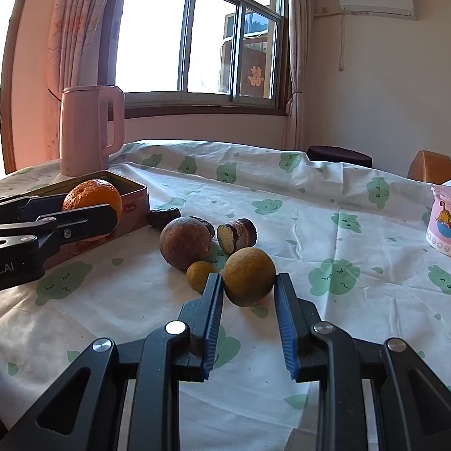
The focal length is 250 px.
### Okay, so there's the pink cartoon cup. Is the large brown round fruit seen at (248, 270) closer to the camera than that, or farther?
a. farther
b. closer
b

### Is the large brown round fruit seen at (248, 270) narrow enough to fit between fingers with a 4 cm opening?
a. Yes
b. No
a

### Relative to the large brown round fruit seen at (248, 270), is the small orange seen at (92, 192) on the left or the right in the image?
a. right
b. left
b

